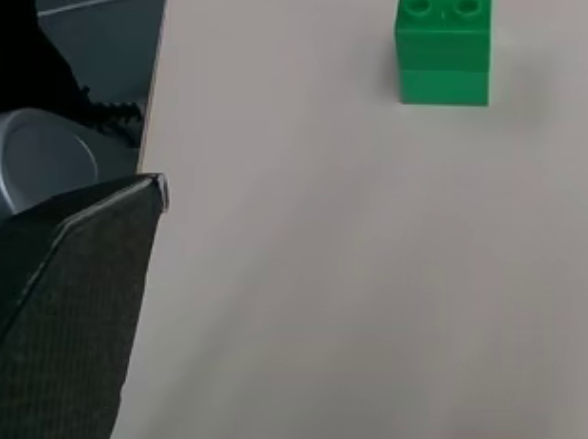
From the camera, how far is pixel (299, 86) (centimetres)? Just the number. 26.3
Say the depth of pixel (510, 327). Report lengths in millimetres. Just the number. 200
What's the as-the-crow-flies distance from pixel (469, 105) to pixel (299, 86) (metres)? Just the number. 0.060
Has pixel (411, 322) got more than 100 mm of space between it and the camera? Yes
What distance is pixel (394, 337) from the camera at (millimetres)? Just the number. 207
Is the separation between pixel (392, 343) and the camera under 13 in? Yes
